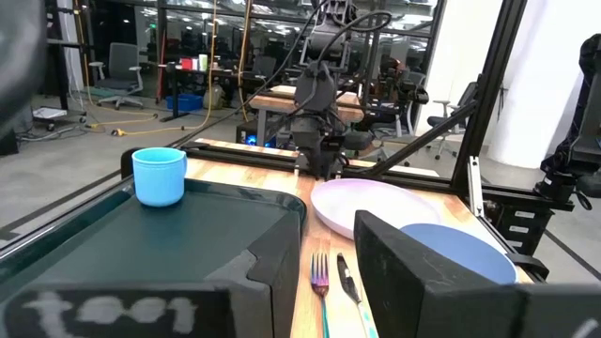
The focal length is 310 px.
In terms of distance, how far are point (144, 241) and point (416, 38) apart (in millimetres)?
4452

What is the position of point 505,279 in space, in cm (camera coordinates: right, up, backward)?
(25.1, -13.3, -37.2)

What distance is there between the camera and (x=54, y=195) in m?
2.079

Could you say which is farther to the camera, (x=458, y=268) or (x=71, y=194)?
(x=71, y=194)

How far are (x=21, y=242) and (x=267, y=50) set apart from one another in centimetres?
424.5

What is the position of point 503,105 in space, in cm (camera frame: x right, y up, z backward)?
(251.1, 83.0, -375.8)

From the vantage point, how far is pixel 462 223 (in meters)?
0.632

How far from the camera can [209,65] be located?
3952 mm

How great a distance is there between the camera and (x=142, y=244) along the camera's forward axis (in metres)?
0.451

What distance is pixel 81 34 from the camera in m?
3.533

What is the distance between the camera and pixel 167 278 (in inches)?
15.33

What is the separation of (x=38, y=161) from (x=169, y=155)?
9.148 ft

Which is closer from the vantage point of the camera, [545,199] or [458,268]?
[458,268]

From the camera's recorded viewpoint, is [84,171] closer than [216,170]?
No

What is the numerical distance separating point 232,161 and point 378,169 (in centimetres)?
38.9

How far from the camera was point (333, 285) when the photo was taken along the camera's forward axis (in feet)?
1.358

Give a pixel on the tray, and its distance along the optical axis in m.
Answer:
(169, 234), 0.481 m

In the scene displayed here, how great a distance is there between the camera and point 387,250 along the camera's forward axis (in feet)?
0.250
